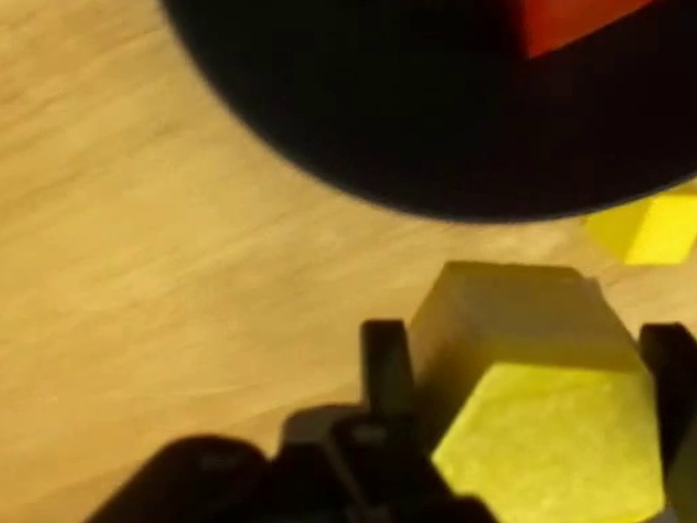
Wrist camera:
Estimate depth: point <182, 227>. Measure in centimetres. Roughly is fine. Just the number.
31

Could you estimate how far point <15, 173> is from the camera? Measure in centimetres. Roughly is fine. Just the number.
29

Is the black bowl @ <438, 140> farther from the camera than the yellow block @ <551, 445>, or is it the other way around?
black bowl

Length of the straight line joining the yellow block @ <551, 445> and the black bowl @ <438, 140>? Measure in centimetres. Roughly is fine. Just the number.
12

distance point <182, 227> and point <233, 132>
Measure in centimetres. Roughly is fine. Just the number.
4

